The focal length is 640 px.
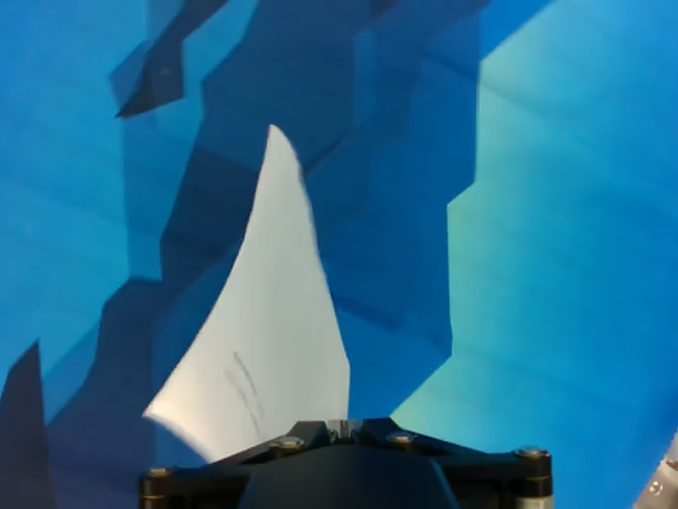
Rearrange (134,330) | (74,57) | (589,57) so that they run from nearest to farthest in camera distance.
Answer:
(74,57)
(134,330)
(589,57)

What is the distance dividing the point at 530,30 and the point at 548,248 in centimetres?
19.4

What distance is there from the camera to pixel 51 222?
47.9 cm

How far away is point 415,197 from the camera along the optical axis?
0.551m

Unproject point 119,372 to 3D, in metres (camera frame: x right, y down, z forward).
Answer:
(-0.174, 0.094, 0.510)

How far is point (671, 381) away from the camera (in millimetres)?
658

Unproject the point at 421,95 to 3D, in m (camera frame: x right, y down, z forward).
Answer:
(0.069, -0.133, 0.536)

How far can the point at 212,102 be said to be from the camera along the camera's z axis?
494 mm

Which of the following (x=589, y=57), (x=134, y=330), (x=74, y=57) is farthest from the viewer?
(x=589, y=57)

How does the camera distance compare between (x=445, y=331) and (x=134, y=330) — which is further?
(x=445, y=331)

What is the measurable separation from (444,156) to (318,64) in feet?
0.435

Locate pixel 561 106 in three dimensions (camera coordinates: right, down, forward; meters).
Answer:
(0.199, -0.132, 0.571)

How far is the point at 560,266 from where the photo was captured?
1.970 feet

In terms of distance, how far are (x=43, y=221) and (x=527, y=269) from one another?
0.412 m

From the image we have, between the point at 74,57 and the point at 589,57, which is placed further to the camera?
the point at 589,57

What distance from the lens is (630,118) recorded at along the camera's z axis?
59.1cm

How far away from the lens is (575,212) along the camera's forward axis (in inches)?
23.39

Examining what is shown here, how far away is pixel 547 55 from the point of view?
55.8 cm

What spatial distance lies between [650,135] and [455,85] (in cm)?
20.5

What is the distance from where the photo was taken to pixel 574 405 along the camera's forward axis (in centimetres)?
63.2

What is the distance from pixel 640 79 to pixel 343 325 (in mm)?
354

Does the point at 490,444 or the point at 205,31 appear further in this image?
the point at 490,444

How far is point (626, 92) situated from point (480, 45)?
0.152 metres
